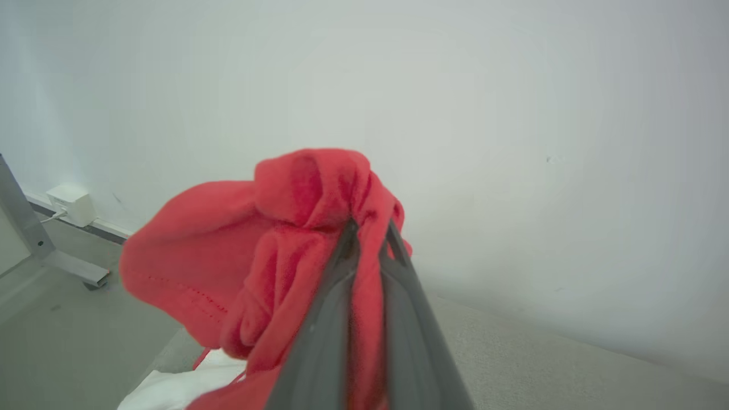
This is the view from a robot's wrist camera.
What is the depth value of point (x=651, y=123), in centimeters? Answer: 39.4 cm.
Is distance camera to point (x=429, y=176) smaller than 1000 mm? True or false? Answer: True.
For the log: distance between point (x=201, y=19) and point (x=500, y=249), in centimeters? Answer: 65.5 cm.
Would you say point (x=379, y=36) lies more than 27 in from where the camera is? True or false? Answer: False.
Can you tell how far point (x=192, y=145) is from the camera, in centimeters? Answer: 52.3 cm.
